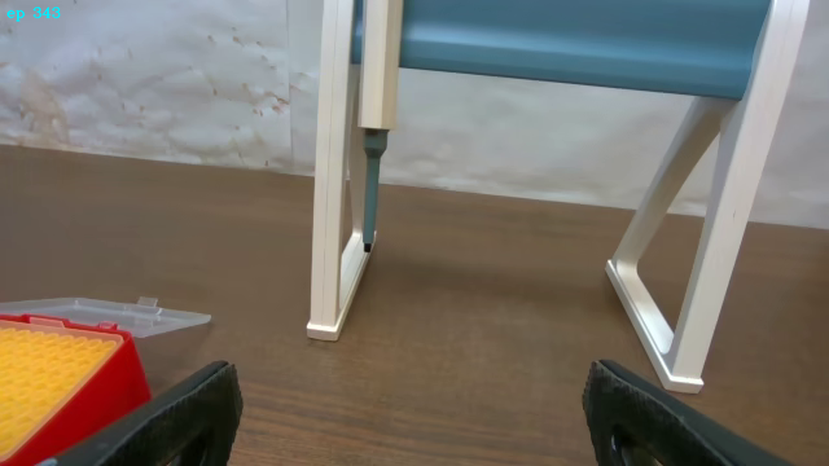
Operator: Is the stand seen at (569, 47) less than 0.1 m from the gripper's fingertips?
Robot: no
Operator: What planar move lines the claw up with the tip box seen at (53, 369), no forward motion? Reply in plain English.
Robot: For the TCP to aim directly at the tip box seen at (53, 369), the required in-plane correction is 0.198 m to the left and 0.100 m down.
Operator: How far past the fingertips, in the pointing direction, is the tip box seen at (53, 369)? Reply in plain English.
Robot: Depth-wise, along the approach, the tip box seen at (53, 369) lies in front of the fingers by 0.090 m.
